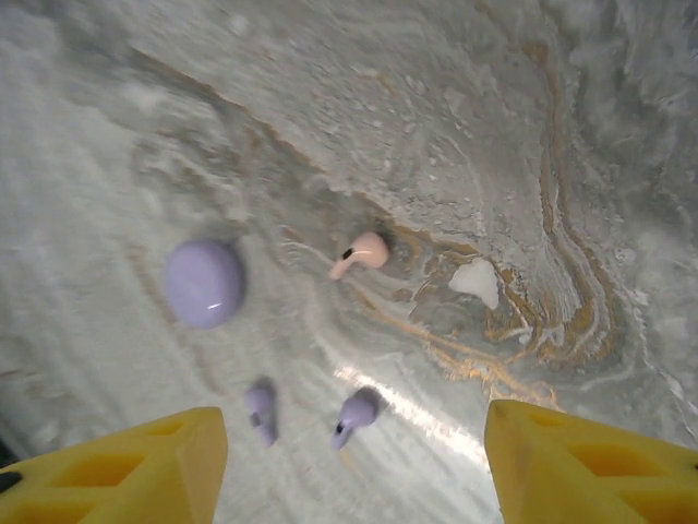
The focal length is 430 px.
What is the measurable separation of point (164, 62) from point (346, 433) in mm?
232

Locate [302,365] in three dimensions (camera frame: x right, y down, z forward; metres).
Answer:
(-0.025, 0.053, 0.221)

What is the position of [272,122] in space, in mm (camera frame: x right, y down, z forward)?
(-40, -72, 218)

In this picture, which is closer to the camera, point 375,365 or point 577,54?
point 577,54

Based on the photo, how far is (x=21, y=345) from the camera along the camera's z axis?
353mm

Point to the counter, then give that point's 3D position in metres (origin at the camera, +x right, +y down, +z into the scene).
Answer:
[567,131], at (0.081, -0.049, 0.158)

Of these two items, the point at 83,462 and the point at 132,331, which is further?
the point at 132,331

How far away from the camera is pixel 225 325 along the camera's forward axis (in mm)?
245

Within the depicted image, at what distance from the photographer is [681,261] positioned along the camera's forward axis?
0.476 ft

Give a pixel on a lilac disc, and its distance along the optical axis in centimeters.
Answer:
(204, 283), 22.6 centimeters

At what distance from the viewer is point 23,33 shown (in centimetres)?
31.3

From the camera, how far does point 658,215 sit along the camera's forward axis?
0.147 meters

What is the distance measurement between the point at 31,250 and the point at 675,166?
41.1 centimetres

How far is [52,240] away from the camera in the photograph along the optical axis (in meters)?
0.318

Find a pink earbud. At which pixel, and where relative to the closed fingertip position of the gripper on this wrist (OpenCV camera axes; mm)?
(360, 252), offset (3, -40, 95)

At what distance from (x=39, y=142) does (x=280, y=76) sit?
0.223m

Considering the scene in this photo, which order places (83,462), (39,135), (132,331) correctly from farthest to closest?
(39,135) → (132,331) → (83,462)

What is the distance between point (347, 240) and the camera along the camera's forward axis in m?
0.204

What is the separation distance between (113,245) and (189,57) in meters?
0.133

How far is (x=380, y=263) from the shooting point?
0.623ft
